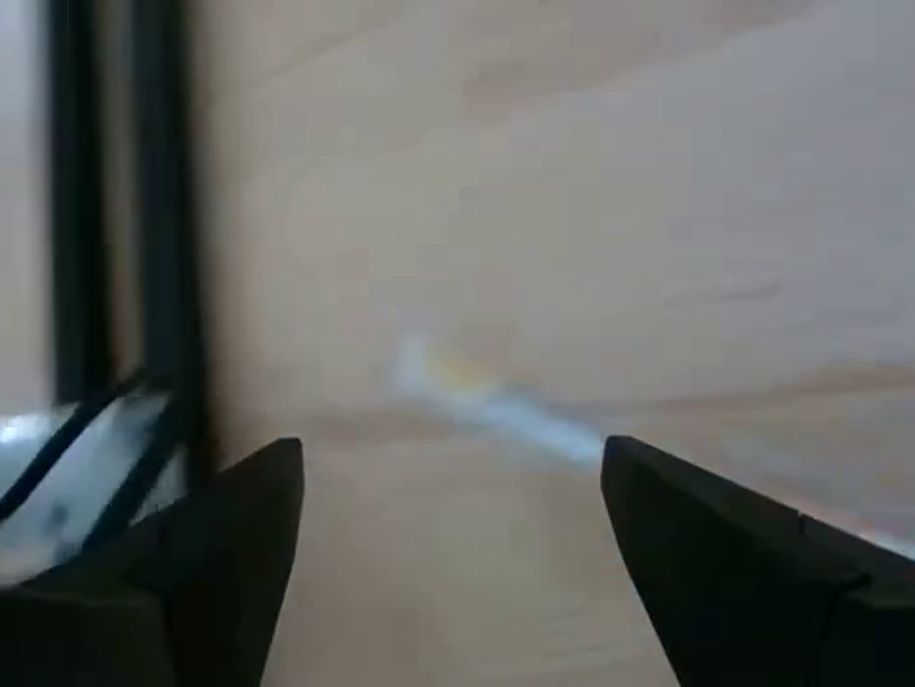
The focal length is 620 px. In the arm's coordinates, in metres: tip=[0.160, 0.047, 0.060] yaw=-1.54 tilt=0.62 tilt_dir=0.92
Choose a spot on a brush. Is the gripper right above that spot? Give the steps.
Brush: pixel (492, 397)
Spot straight below the gripper: (568, 419)
Offset right in the picture ≈ -0.024 m
Offset up in the picture ≈ 0.006 m
Picture right, in the arm's axes = (cos(yaw), sin(yaw)) = (cos(-1.54), sin(-1.54)) = (0.031, -1.000)
Picture up, in the arm's axes = (-sin(yaw), cos(yaw)) = (1.000, 0.031)
Move = offset right × picture right + offset up × picture up = -0.024 × (0.031, -1.000) + 0.006 × (1.000, 0.031) = (0.005, 0.024) m
New position = tip + move = (0.160, 0.047) + (0.005, 0.024) = (0.165, 0.071) m
Distance to move = √(0.005² + 0.024²) = 0.025 m
Lined up (within 0.02 m)? 0.025 ≥ 0.02, so no
